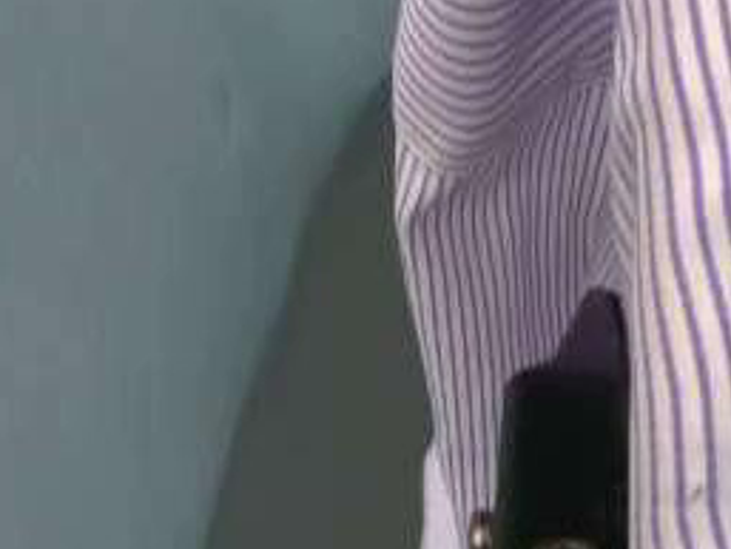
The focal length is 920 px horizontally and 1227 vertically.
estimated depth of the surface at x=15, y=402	28.5 in
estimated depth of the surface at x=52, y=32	31.0 in
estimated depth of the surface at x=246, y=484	31.8 in
